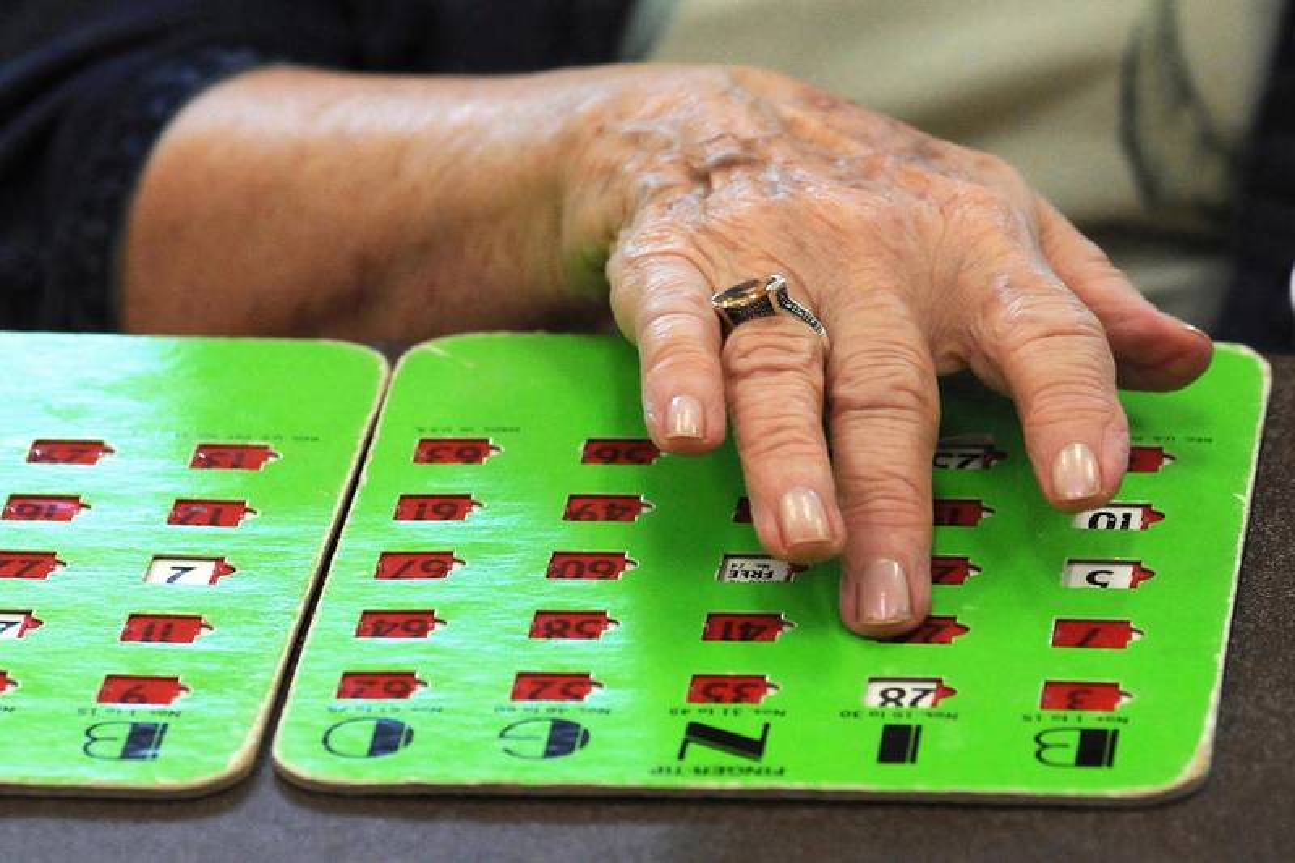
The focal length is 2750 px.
nearer to lens (the surface at 250,85 / the surface at 356,569) - the surface at 356,569
camera range to the silver ring at 763,303 - 557 mm
depth to the second green bingo card at 737,643 - 521 mm
